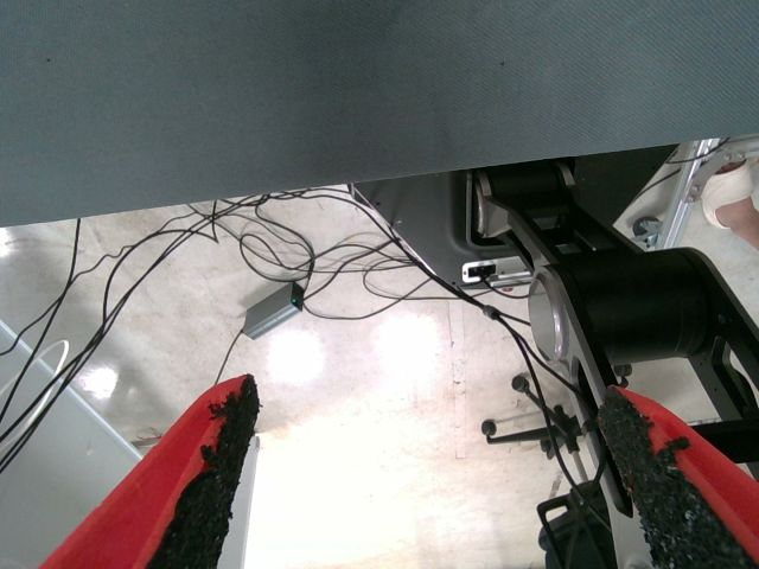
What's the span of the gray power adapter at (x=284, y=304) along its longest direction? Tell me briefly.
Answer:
About 215 mm, I think.
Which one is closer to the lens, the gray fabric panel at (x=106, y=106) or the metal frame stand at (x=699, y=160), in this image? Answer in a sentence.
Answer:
The gray fabric panel is the nearer one.
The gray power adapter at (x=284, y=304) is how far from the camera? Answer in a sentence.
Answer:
The gray power adapter at (x=284, y=304) sits about 1304 mm away.
